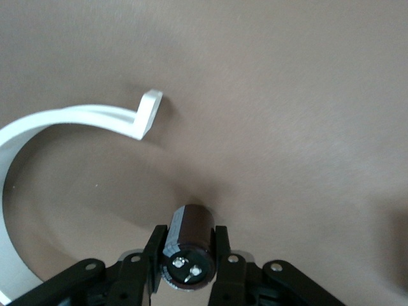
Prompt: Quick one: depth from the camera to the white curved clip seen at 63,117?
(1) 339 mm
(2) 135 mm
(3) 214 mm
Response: 2

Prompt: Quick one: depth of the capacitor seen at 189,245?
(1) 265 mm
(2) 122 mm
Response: 2

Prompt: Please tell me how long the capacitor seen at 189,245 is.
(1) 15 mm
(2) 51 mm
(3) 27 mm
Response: 2

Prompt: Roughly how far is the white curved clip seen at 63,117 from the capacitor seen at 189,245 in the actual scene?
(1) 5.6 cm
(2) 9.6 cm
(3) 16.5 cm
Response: 2

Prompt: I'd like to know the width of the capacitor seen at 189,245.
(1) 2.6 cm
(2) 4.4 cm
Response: 1

